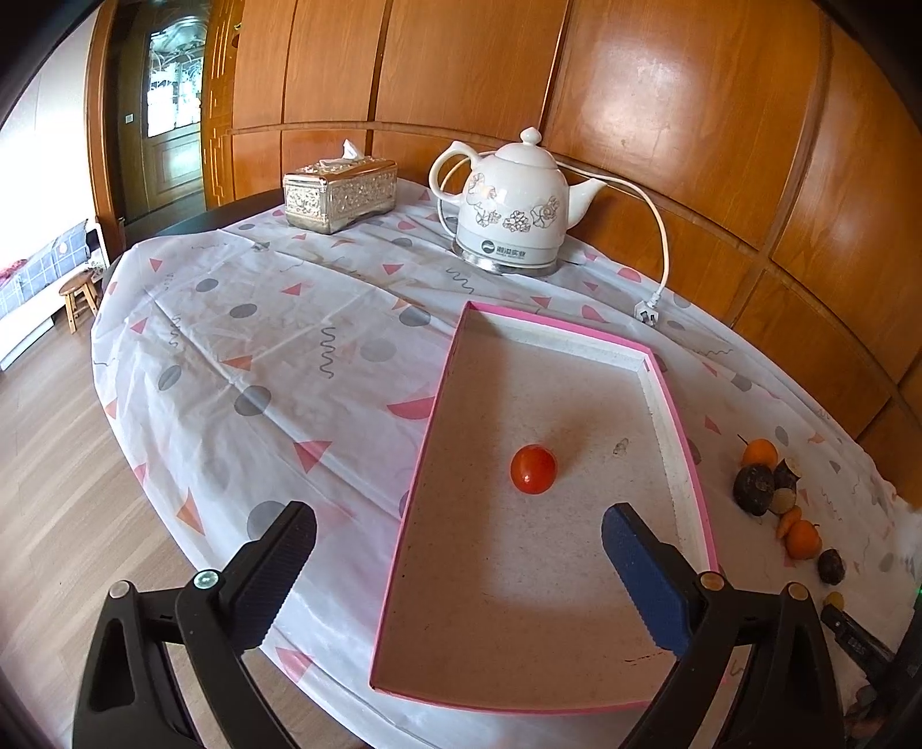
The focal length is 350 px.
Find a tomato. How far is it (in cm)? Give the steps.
Position in the image: (533, 469)
Opposite edges: (533, 444), (533, 494)
Size in pixels = 494 − 444 = 50 px
Real size ≈ 3.0 cm
Depth = focal length × real size ÷ size in pixels = 350 × 3.0 ÷ 50 = 21.0 cm
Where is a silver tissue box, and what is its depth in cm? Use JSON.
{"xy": [331, 193], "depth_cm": 43.0}
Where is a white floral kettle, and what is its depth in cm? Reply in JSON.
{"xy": [517, 204], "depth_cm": 37.1}
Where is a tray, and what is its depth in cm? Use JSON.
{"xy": [507, 609], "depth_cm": 16.1}
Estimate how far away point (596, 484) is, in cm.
22.4
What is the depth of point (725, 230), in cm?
35.9
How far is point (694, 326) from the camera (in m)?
0.43
